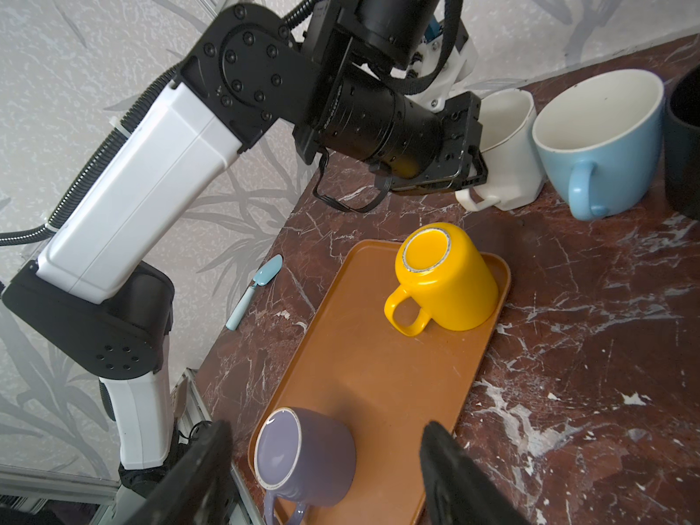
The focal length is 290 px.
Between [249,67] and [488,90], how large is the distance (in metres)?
0.54

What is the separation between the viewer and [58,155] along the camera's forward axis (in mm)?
530

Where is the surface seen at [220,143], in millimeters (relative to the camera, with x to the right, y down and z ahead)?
(-87, -74, 190)

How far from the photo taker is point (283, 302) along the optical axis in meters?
0.61

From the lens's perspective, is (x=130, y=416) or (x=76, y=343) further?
(x=130, y=416)

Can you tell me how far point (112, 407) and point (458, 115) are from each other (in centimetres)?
45.9

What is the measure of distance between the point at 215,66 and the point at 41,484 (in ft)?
2.88

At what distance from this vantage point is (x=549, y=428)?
0.874ft

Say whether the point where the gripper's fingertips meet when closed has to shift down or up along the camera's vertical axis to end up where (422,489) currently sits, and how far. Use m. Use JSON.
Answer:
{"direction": "down", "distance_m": 0.155}

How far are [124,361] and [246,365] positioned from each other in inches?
13.75

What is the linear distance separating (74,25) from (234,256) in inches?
21.20

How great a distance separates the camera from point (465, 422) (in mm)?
305

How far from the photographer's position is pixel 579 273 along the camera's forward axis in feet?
1.03

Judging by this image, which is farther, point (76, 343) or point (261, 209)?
point (261, 209)

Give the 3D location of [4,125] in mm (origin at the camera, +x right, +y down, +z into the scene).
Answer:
(-630, -235, 478)

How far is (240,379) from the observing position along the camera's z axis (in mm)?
571

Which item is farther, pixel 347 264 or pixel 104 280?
pixel 347 264

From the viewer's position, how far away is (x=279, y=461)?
11.83 inches

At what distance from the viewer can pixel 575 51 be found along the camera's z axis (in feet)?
1.53

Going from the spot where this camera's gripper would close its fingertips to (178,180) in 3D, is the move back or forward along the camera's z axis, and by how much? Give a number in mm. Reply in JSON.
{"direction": "forward", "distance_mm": 102}

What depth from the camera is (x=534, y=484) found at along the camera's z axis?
25.3 cm

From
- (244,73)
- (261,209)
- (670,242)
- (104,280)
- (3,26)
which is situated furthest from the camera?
(261,209)

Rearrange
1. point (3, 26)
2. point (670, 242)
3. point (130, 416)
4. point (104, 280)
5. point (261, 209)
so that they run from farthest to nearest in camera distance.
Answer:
point (261, 209) → point (3, 26) → point (130, 416) → point (670, 242) → point (104, 280)

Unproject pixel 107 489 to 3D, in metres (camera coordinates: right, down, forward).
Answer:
(-0.571, 0.501, 0.635)

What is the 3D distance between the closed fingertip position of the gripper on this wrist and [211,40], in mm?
194

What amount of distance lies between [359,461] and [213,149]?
1.115 feet

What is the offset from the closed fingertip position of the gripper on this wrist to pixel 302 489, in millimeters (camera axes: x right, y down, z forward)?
(-39, 165, 202)
